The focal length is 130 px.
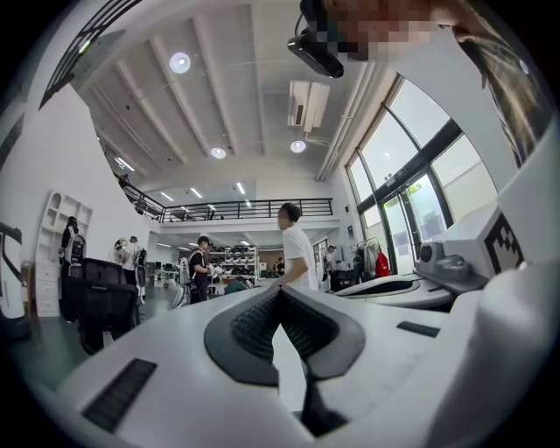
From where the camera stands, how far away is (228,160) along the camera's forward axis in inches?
220.78

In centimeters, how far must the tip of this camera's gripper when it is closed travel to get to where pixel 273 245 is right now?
673.6

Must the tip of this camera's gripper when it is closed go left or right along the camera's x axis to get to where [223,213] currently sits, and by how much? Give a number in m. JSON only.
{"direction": "left", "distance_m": 2.417}

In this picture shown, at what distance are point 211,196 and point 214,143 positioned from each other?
295.1 centimetres

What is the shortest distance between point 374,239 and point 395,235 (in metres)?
0.515

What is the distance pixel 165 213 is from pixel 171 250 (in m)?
1.886

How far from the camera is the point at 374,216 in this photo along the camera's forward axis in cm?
334.1

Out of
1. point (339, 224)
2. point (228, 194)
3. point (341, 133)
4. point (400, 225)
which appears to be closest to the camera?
point (400, 225)

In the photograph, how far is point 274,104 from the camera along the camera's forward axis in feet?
11.332

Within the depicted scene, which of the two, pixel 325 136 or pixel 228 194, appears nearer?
pixel 325 136

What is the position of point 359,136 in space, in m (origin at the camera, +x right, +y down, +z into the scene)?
(2.431, -2.603, 3.239)

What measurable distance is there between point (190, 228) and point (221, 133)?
4090 mm

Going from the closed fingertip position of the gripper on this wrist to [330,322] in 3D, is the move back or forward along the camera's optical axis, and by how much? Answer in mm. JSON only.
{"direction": "back", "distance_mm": 53}

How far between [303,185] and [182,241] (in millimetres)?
6085

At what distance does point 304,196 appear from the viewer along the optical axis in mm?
5294

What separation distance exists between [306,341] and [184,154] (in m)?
7.625

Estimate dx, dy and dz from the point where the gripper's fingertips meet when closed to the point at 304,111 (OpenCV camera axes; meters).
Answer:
(0.716, -3.276, 3.027)

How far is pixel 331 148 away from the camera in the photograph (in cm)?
400.3

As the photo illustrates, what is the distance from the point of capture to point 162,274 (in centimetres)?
489.4

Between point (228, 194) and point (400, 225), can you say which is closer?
point (400, 225)

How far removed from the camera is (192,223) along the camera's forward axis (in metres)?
4.636

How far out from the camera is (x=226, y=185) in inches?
247.01

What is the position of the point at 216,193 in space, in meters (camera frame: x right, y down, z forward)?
(-3.422, -1.571, 6.758)

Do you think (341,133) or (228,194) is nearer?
(341,133)

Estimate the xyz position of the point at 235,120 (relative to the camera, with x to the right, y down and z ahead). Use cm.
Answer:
(-159.8, -378.3, 404.1)

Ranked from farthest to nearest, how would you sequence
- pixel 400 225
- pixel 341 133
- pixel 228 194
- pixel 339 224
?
pixel 228 194 → pixel 339 224 → pixel 341 133 → pixel 400 225

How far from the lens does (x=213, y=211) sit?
215.89 inches
